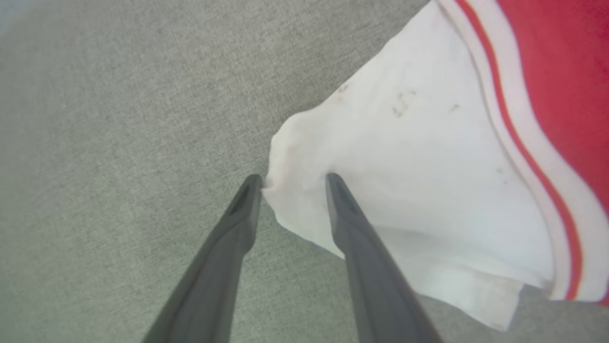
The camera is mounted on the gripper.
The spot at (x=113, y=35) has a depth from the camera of 13.4 centimeters.
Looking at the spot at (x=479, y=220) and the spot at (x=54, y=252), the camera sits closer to the spot at (x=479, y=220).
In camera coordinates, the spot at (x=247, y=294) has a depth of 12.0 centimeters.
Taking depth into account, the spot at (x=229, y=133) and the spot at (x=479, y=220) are 12.8 centimeters apart.
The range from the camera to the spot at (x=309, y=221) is 11.4 centimeters.
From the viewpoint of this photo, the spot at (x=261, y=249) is 11.8 centimeters away.
